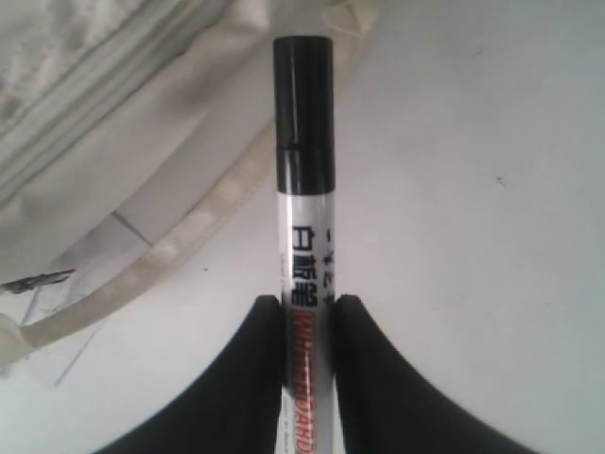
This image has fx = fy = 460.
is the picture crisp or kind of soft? kind of soft and blurry
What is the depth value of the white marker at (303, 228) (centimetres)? roughly 10.1 cm
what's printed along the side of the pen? black chinese characters and red english lettering
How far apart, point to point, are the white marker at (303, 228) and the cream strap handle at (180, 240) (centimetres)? roughly 18.1 cm
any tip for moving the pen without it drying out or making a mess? hold it by the barrel and keep the cap on
